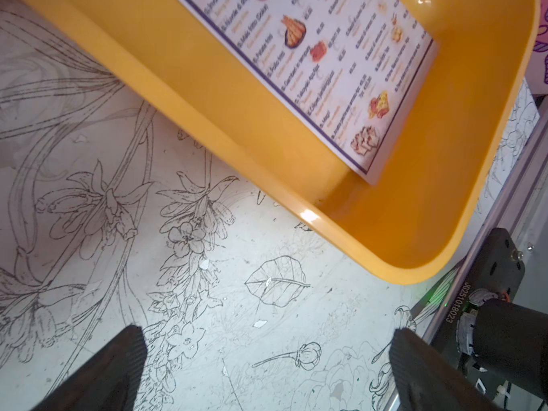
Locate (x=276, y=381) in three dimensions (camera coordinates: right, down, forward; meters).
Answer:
(0.002, 0.113, 0.193)

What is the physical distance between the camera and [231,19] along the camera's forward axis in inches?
6.37

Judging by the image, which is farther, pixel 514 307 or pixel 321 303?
pixel 514 307

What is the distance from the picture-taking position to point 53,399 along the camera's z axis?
6.6cm

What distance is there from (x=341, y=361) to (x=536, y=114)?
14.95 inches

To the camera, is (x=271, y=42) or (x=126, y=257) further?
(x=271, y=42)

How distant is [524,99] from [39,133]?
477 mm

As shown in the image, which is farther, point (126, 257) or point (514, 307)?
point (514, 307)

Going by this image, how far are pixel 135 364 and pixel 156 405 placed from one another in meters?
0.090

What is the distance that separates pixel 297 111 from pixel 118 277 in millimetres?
146

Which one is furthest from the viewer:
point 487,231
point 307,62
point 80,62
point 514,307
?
point 487,231

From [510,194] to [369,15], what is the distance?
0.862 ft

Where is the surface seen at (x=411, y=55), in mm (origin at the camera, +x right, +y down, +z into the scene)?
(118, -122, 229)

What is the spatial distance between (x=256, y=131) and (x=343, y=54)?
0.305ft

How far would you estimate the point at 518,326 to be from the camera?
0.238 m

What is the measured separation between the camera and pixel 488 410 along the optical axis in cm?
6.3

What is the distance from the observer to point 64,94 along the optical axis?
0.432ft

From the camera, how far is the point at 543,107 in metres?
0.359

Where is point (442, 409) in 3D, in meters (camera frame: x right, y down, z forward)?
(0.043, 0.049, 0.073)

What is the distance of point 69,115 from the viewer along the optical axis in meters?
0.133

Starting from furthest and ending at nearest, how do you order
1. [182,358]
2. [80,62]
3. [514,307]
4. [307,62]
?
1. [514,307]
2. [307,62]
3. [182,358]
4. [80,62]

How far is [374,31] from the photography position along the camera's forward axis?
0.695 ft

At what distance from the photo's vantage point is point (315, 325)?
0.674 feet
